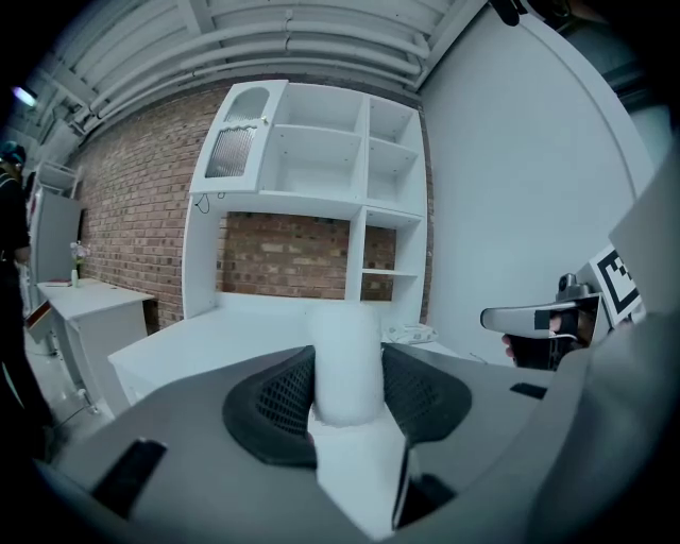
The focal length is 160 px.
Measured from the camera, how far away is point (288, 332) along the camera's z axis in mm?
551

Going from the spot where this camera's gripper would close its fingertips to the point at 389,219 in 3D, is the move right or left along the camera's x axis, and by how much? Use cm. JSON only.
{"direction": "right", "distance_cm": 20.5}

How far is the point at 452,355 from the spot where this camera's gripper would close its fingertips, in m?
0.51

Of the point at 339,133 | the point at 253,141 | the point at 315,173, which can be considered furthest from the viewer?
the point at 315,173

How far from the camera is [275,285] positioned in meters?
0.82

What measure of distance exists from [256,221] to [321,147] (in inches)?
19.60

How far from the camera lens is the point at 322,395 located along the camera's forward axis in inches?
3.03

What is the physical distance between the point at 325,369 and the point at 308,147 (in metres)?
0.86

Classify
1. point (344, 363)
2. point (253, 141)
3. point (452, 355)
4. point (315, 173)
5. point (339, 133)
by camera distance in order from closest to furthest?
1. point (344, 363)
2. point (452, 355)
3. point (253, 141)
4. point (339, 133)
5. point (315, 173)

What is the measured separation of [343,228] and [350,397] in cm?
84.7

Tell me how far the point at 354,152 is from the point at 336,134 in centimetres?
13.6

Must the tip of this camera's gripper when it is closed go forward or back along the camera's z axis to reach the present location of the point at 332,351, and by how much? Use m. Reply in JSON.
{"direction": "back", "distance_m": 0.032}

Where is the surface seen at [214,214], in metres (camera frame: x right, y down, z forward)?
(-0.591, -0.262, 0.610)

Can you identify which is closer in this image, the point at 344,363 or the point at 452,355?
the point at 344,363

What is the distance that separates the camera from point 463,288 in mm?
736

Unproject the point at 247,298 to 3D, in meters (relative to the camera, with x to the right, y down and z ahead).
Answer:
(-0.469, 0.139, 0.728)

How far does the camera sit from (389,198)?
841 millimetres

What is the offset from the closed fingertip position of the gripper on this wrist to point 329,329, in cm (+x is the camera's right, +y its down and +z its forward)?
(-1.4, -2.1, -2.8)

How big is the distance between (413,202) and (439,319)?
71.2 centimetres

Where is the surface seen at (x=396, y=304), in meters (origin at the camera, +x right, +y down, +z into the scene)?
(0.285, 0.175, 0.786)

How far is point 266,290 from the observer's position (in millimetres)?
809

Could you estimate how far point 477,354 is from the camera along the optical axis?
23.28 inches

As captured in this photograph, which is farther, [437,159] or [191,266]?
[437,159]

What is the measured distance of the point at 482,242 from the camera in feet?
2.07

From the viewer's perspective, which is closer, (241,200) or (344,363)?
(344,363)

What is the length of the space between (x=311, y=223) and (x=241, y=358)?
0.69 metres

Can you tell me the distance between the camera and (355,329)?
0.266 feet
